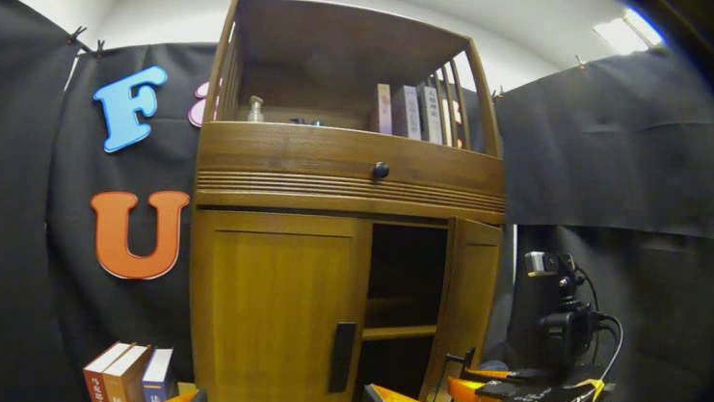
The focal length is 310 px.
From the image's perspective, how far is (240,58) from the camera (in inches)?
26.19

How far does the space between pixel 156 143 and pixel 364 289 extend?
2.507 ft

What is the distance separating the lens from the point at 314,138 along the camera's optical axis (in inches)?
17.74

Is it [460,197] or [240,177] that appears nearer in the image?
[240,177]

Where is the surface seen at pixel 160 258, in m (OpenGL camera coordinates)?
(-0.554, -0.169, -0.729)

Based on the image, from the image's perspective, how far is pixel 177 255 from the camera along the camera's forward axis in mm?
751

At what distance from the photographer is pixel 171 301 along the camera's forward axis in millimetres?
725

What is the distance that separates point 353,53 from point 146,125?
63.6 cm

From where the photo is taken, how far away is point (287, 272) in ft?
1.366

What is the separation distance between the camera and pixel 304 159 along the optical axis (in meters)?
0.441

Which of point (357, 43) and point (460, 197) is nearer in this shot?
point (460, 197)

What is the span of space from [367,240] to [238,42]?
0.594 meters

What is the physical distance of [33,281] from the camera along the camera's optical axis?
1.453ft

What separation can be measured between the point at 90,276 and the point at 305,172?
2.524ft

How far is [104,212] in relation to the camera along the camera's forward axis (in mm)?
672

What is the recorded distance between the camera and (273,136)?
1.422 ft

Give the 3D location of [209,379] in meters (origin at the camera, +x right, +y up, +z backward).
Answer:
(-0.222, -0.311, -0.361)

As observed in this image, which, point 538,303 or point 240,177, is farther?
point 538,303

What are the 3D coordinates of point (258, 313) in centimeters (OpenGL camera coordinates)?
(-13.9, -18.3, -39.7)

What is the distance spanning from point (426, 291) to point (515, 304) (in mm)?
541

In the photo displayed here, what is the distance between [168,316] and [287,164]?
2.242 ft
